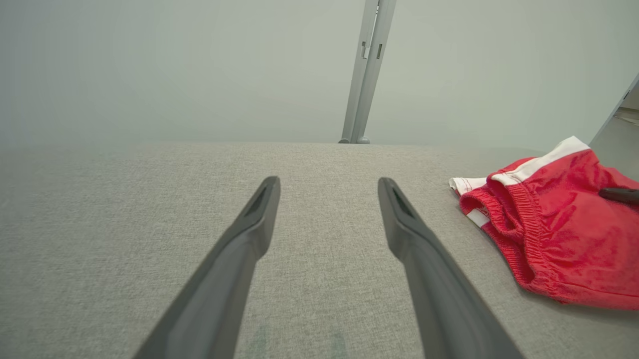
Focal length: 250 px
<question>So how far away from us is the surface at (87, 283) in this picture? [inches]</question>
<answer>about 6.4 in</answer>
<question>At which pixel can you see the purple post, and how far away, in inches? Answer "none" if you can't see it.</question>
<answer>none</answer>
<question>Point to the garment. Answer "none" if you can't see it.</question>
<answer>(554, 234)</answer>
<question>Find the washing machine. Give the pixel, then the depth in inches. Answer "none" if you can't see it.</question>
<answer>none</answer>
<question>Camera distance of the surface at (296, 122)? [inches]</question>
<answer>about 26.9 in</answer>
